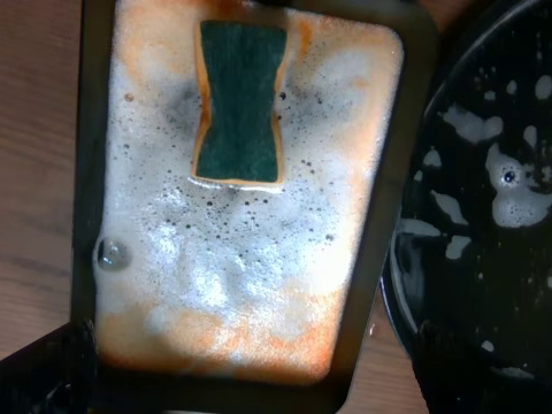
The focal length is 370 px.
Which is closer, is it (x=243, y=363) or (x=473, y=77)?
(x=473, y=77)

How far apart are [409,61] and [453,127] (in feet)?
0.174

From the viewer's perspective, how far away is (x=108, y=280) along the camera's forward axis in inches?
9.82

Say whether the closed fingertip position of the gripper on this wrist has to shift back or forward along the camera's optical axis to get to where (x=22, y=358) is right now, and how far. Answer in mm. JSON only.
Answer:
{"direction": "back", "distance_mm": 27}

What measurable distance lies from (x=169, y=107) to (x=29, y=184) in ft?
0.352

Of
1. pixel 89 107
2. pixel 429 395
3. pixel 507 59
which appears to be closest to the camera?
pixel 429 395

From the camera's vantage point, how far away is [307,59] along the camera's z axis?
23.1 cm

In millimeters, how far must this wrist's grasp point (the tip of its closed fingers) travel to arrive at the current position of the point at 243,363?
206

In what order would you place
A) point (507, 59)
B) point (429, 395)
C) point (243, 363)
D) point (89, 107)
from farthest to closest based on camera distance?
point (243, 363) > point (507, 59) > point (89, 107) > point (429, 395)

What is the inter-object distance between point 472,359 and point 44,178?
0.833ft

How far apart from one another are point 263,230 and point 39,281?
163 mm

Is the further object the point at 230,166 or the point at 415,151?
the point at 415,151

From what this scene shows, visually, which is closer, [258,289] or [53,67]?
[53,67]

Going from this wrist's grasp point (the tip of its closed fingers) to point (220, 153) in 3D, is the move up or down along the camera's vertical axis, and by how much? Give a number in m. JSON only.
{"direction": "up", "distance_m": 0.064}

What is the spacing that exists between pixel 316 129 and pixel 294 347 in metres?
0.162

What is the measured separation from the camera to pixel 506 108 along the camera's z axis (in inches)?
9.90

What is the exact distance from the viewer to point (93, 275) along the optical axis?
0.791 feet

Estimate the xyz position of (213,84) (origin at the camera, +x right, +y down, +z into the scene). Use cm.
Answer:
(-3.3, -6.4, 19.5)

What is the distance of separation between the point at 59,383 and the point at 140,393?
22.3cm

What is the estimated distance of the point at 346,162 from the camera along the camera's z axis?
25.0 cm

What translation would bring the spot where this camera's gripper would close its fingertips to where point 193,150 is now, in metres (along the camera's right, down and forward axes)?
(-0.043, -0.067, 0.124)

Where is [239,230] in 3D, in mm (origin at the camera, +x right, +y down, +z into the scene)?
(-25, 16, 254)

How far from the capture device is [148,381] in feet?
0.891

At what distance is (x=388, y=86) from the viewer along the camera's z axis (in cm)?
23.9

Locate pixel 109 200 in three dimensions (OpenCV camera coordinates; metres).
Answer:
(-0.108, -0.004, 0.237)

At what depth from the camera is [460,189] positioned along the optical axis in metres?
0.262

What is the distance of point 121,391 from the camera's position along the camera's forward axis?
0.268 m
